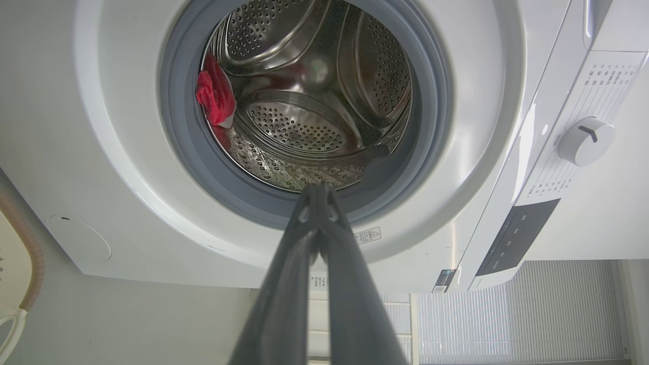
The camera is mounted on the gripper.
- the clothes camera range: 14.7 inches.
